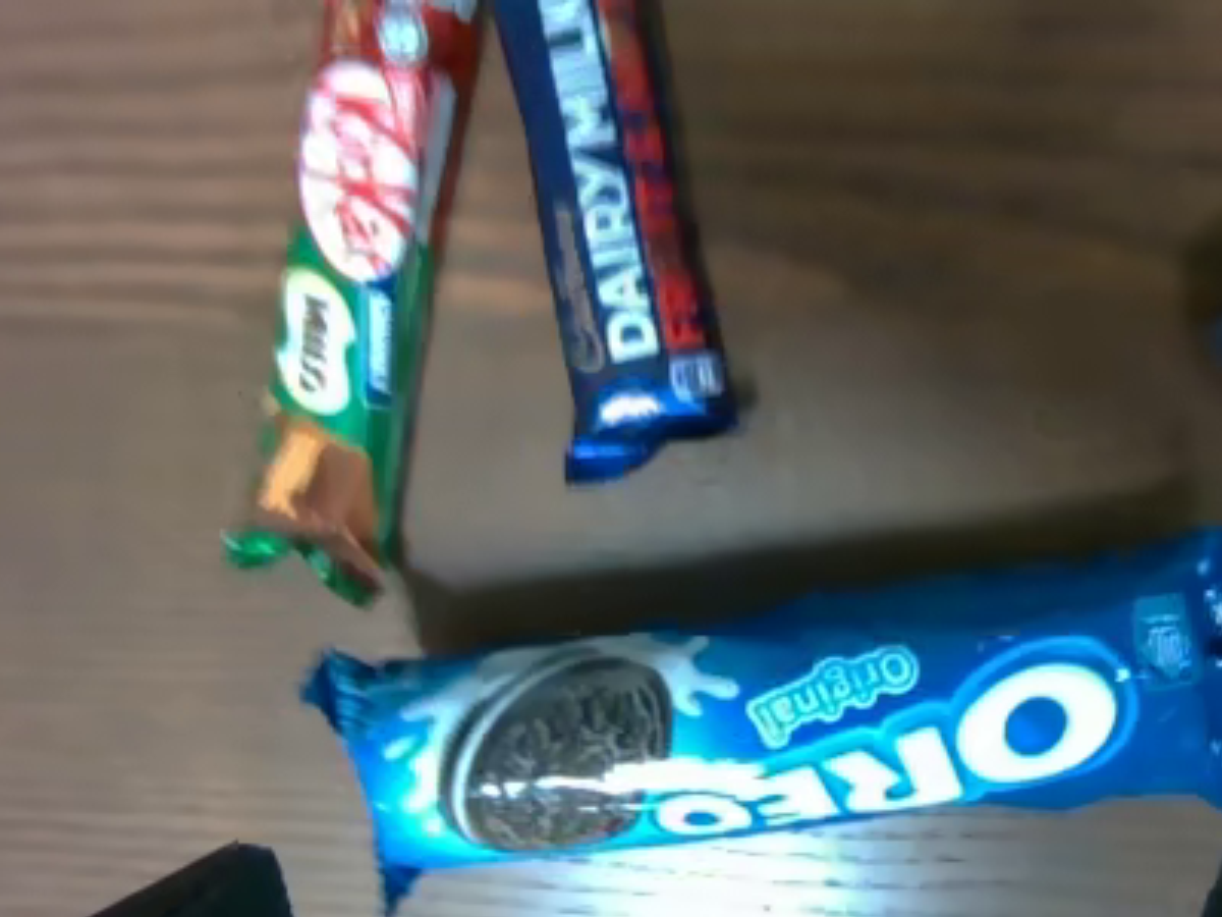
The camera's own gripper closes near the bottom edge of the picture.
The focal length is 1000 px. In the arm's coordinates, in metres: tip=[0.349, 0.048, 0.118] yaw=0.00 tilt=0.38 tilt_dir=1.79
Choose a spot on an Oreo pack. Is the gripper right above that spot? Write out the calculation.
Oreo pack: at (801, 735)
Spot straight below the gripper: (771, 694)
Offset right in the picture ~ 0.005 m
Offset up in the picture ~ -0.007 m
Picture right, in the arm's axes = (cos(yaw), sin(yaw)) = (cos(0.00), sin(0.00)) = (1.000, 0.000)
Picture up, in the arm's axes = (-sin(yaw), cos(yaw)) = (0.000, 1.000)
Move = offset right * picture right + offset up * picture up = 0.005 * (1.000, 0.000) + (-0.007) * (0.000, 1.000) = (0.005, -0.007) m
New position = tip + move = (0.349, 0.048) + (0.005, -0.007) = (0.354, 0.041) m
Length of the move = sqrt(0.005**2 + (-0.007)**2) = 0.009 m
Lined up (within 0.02 m)? 0.009 < 0.02, so yes
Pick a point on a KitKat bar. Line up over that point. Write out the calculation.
KitKat bar: at (355, 276)
Spot straight below the gripper: (771, 694)
Offset right in the picture ~ -0.087 m
Offset up in the picture ~ 0.080 m
Picture right, in the arm's axes = (cos(yaw), sin(yaw)) = (cos(0.00), sin(0.00)) = (1.000, 0.000)
Picture up, in the arm's axes = (-sin(yaw), cos(yaw)) = (0.000, 1.000)
Move = offset right * picture right + offset up * picture up = -0.087 * (1.000, 0.000) + 0.080 * (0.000, 1.000) = (-0.087, 0.080) m
New position = tip + move = (0.349, 0.048) + (-0.087, 0.080) = (0.262, 0.128) m
Length of the move = sqrt((-0.087)**2 + 0.080**2) = 0.118 m
Lined up already (within 0.02 m)? 0.118 >= 0.02, so no
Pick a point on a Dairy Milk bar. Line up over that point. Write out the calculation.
Dairy Milk bar: at (636, 227)
Spot straight below the gripper: (771, 694)
Offset right in the picture ~ -0.029 m
Offset up in the picture ~ 0.089 m
Picture right, in the arm's axes = (cos(yaw), sin(yaw)) = (cos(0.00), sin(0.00)) = (1.000, 0.000)
Picture up, in the arm's axes = (-sin(yaw), cos(yaw)) = (0.000, 1.000)
Move = offset right * picture right + offset up * picture up = -0.029 * (1.000, 0.000) + 0.089 * (0.000, 1.000) = (-0.029, 0.089) m
New position = tip + move = (0.349, 0.048) + (-0.029, 0.089) = (0.320, 0.137) m
Length of the move = sqrt((-0.029)**2 + 0.089**2) = 0.094 m
Lined up already (within 0.02 m)? 0.094 >= 0.02, so no
